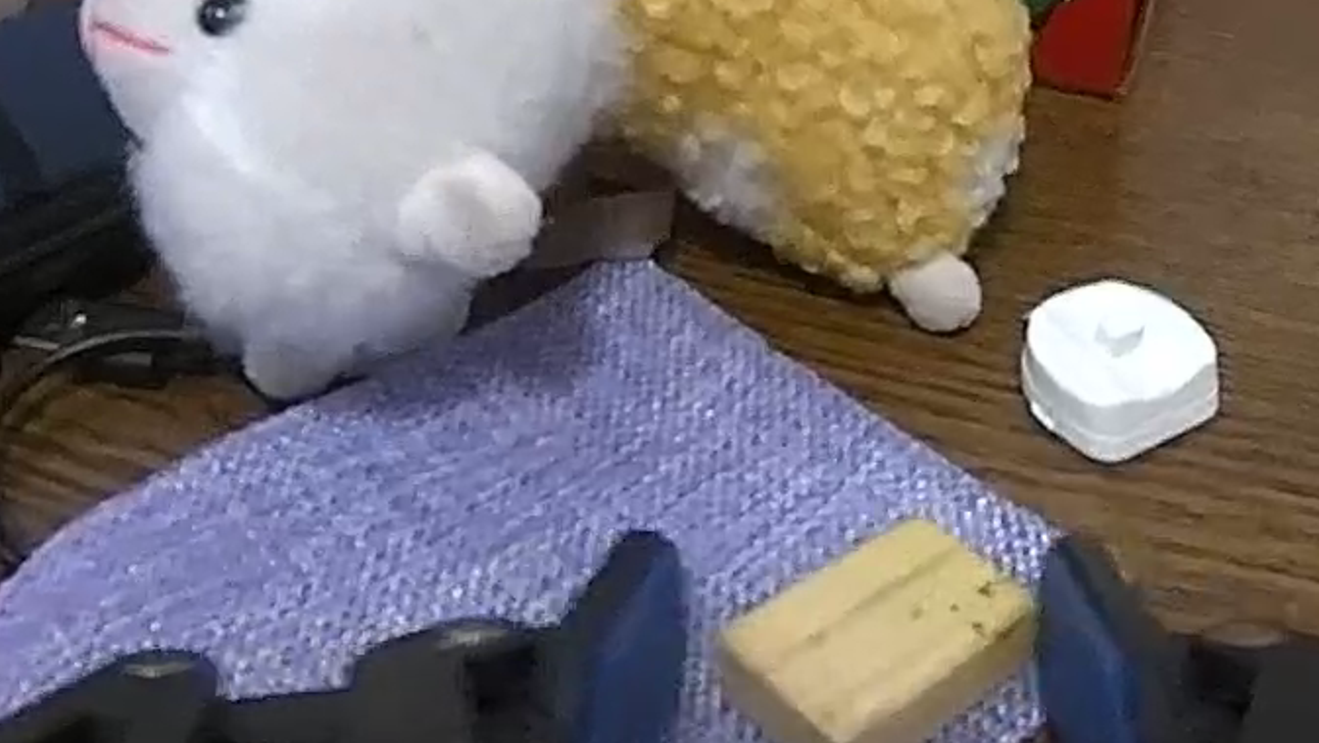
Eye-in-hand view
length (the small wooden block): 3.2 cm
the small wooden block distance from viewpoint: 15.5 cm
